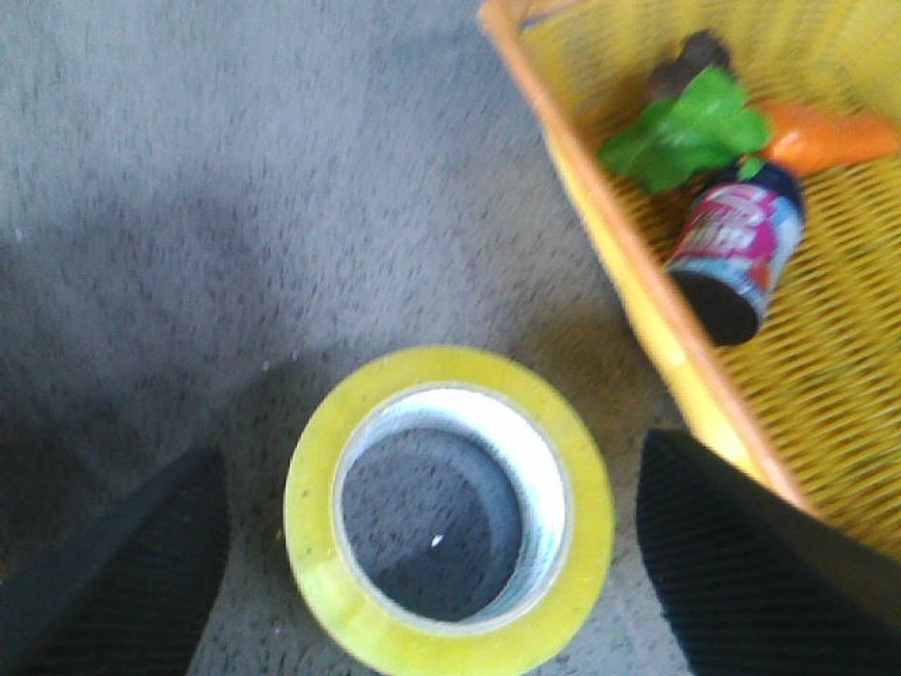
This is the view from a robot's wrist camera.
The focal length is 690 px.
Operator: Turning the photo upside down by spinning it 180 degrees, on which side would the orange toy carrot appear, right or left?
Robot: Left.
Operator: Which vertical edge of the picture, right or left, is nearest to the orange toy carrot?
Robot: Right.
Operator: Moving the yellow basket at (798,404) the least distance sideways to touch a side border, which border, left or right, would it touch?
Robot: Right.
